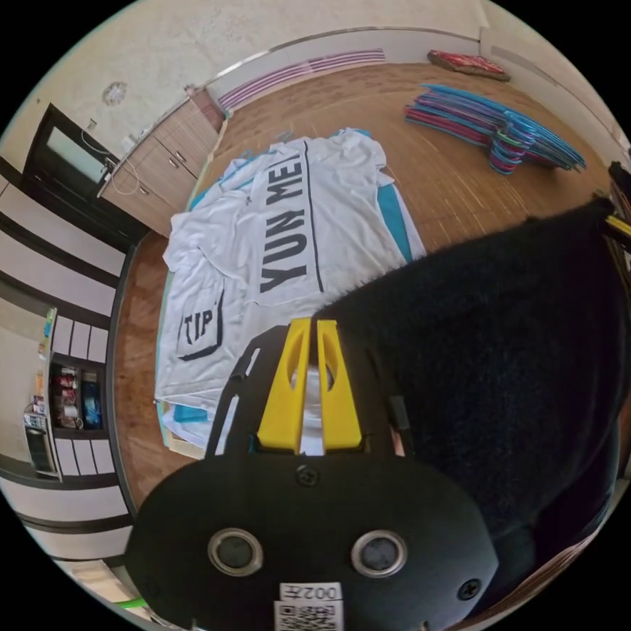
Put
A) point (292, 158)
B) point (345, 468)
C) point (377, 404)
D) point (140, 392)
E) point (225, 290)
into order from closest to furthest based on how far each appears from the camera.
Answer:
point (345, 468) < point (377, 404) < point (225, 290) < point (292, 158) < point (140, 392)

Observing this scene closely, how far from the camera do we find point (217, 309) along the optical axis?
346 millimetres

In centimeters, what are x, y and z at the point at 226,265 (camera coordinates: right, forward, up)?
(-17.6, 37.1, 9.8)

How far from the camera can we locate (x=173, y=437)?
32.2cm

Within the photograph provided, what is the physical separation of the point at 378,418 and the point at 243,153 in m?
0.834

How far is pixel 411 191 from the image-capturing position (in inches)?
11.85

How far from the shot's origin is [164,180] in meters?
1.063

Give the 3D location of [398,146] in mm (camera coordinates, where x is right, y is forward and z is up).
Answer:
(193, 348, 392)

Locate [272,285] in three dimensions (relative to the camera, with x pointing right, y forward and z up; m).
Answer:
(-0.071, 0.324, 0.050)

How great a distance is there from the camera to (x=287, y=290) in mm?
312

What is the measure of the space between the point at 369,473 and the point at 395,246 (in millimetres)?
293

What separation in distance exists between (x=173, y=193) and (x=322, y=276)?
5.642 feet

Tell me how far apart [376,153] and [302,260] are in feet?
0.964

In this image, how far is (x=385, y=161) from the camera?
34.1 centimetres

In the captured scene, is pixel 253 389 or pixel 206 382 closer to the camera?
pixel 253 389

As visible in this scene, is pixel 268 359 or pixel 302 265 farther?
pixel 302 265

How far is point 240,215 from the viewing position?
412mm

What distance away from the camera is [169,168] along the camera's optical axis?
0.991 metres

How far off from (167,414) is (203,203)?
548mm

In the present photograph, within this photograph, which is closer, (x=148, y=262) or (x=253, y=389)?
(x=253, y=389)

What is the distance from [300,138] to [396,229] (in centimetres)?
42.5

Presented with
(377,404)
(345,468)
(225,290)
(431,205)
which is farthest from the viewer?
(225,290)

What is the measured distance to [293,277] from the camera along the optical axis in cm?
31.6
